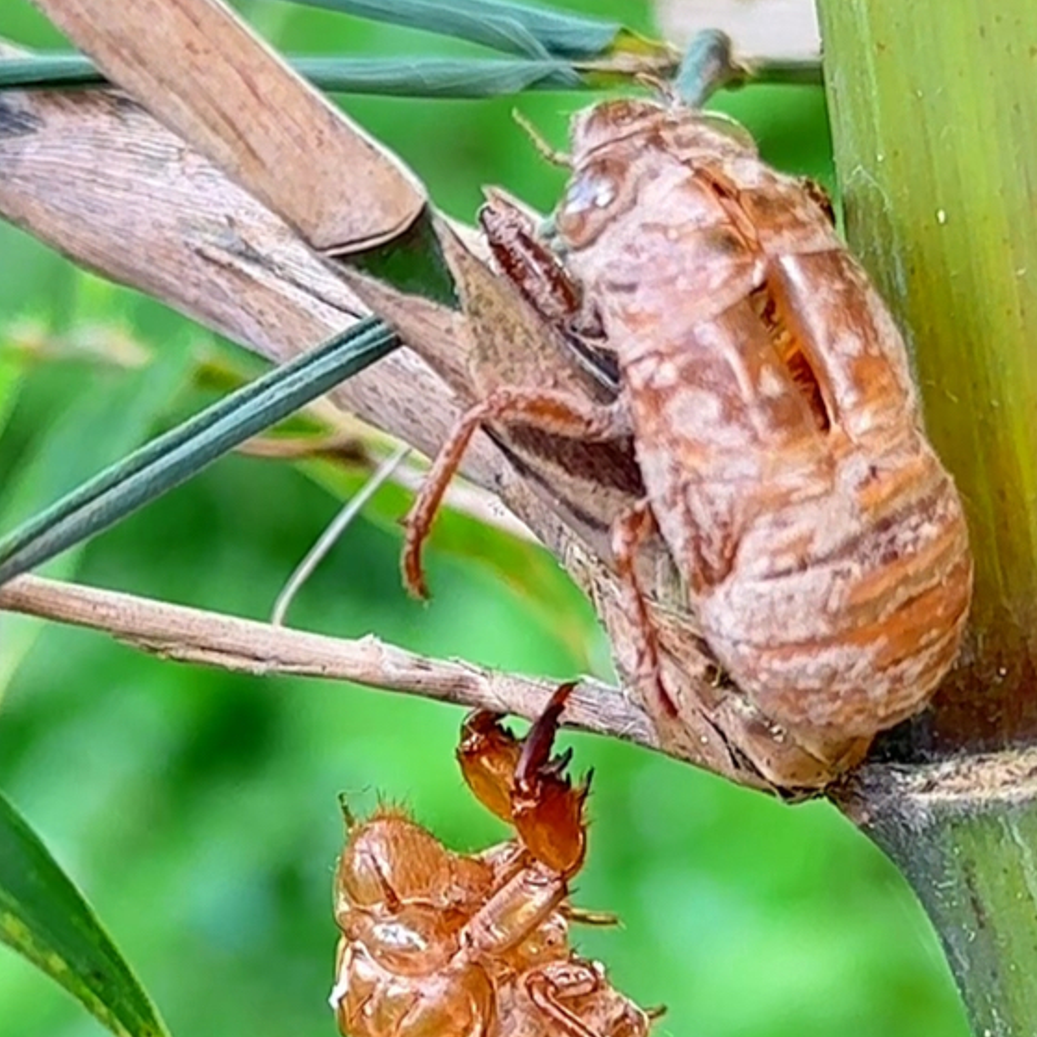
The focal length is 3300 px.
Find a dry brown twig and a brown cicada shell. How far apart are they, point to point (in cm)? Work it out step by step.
Dry brown twig: pixel (216, 633), depth ≈ 15.4 cm
Brown cicada shell: pixel (750, 420), depth ≈ 14.4 cm
Gap across the image ≈ 2.6 cm
Depth gap = 15.4 - 14.4 = 1.0 cm
Distance = sqrt(gap across the image^2 + depth gap^2) = sqrt(2.6^2 + 1.0^2) = 2.8 cm
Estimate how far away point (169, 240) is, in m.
0.156
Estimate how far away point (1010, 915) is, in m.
0.140
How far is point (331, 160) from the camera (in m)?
0.126
